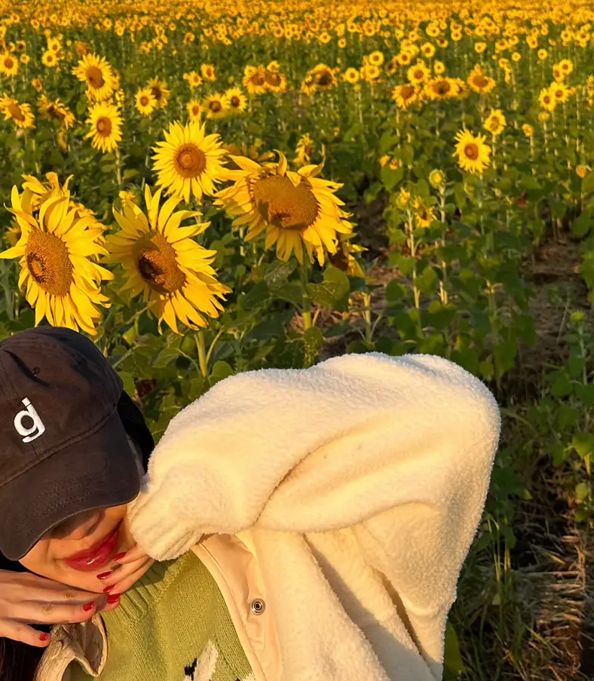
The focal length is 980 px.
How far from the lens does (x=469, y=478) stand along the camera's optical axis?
1.57 m

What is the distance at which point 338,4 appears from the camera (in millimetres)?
27591

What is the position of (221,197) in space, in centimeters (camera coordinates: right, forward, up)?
(-25, 323, 48)

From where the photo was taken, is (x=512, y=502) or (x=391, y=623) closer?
(x=391, y=623)

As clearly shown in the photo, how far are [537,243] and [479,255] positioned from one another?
262cm

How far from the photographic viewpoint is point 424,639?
173 cm

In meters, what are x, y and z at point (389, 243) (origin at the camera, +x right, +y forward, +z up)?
(0.69, 7.47, 0.74)

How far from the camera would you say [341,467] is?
1505 mm

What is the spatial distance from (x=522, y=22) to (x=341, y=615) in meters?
21.3

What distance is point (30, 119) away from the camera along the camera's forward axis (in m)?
6.45

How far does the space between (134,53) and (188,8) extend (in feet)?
31.5

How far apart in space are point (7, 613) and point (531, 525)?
3.04 m

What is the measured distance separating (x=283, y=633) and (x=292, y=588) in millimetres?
68

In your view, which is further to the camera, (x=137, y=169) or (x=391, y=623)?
(x=137, y=169)

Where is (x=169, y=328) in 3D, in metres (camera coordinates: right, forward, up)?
(-0.40, 3.08, 0.04)

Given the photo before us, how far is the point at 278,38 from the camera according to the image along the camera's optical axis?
16.8 metres

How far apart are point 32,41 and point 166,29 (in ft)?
10.2

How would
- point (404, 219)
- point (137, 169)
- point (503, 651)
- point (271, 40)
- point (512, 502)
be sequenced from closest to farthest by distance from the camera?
point (503, 651) → point (512, 502) → point (404, 219) → point (137, 169) → point (271, 40)

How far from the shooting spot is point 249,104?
9236 millimetres

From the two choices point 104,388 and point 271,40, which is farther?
point 271,40

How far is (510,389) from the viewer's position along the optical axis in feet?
16.9

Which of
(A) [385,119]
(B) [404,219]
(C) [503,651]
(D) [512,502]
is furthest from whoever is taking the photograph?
(A) [385,119]

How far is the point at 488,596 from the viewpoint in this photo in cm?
355
